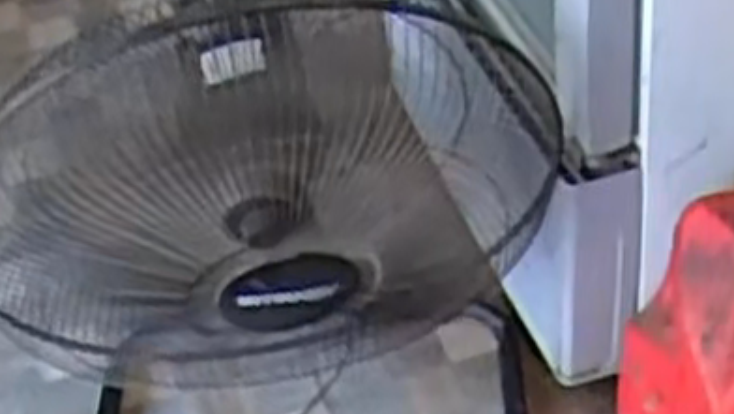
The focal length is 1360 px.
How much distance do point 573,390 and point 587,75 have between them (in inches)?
16.00

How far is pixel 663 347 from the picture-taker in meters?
1.176

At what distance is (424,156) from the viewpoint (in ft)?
3.735

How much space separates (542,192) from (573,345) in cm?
17.9

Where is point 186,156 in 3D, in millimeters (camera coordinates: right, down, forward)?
(-125, -35, 949)

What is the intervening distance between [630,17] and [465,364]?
1.673ft

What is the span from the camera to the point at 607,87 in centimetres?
107.1

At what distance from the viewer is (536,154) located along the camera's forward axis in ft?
3.745

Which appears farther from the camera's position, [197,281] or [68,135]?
[197,281]

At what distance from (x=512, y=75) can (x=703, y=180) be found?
23.5cm

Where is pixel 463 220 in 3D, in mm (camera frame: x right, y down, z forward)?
(87, 12, 1231)

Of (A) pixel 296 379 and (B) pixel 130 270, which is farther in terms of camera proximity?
(A) pixel 296 379

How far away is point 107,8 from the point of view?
6.381ft

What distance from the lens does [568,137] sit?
1.131 metres

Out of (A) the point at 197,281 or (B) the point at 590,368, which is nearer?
(A) the point at 197,281

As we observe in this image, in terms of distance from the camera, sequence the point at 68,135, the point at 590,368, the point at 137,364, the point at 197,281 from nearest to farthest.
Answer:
1. the point at 68,135
2. the point at 197,281
3. the point at 137,364
4. the point at 590,368

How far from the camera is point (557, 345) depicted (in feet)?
4.256

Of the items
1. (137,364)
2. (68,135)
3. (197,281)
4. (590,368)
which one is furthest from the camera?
(590,368)

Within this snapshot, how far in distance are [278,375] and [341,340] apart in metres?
0.082

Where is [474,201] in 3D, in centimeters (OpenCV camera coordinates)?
(9.5, -0.5, 120.1)

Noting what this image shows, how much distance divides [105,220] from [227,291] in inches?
5.09

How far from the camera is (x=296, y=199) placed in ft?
3.527

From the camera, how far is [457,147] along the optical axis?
3.722ft
